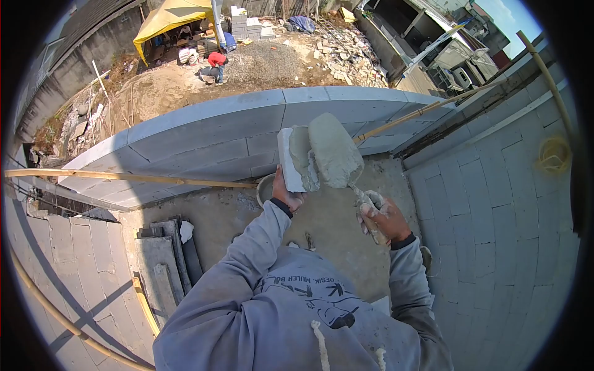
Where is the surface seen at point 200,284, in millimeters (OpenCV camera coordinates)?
(-148, 145, 240)

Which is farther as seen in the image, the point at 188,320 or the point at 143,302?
the point at 143,302

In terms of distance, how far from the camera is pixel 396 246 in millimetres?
356

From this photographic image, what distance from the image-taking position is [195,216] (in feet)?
4.136

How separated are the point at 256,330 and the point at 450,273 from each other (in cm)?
181.3

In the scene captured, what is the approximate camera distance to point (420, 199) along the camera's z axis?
1.503m

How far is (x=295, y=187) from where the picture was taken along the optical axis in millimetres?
429

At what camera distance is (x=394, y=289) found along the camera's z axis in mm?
340

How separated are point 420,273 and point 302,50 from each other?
10038 mm

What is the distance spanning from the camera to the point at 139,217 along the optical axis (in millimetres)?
1126

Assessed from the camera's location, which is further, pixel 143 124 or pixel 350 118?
pixel 350 118

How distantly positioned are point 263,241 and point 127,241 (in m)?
1.558

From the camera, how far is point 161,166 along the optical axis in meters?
0.729

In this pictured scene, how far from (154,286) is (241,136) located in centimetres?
108.9

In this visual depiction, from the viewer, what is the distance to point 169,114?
1.664 feet

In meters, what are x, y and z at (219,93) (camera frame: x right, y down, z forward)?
(-2.955, -3.662, 6.133)

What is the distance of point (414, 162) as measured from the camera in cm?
154.3

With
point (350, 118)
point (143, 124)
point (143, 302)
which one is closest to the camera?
point (143, 124)

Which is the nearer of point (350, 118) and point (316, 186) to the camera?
point (316, 186)

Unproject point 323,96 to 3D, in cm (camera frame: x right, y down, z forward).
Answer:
(9.7, -34.3, 63.9)

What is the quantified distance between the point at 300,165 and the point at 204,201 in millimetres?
1108

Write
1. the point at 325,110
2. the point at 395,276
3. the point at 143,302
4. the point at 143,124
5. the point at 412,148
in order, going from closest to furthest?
the point at 395,276, the point at 143,124, the point at 325,110, the point at 143,302, the point at 412,148

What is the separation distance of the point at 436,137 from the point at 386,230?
142.8 centimetres
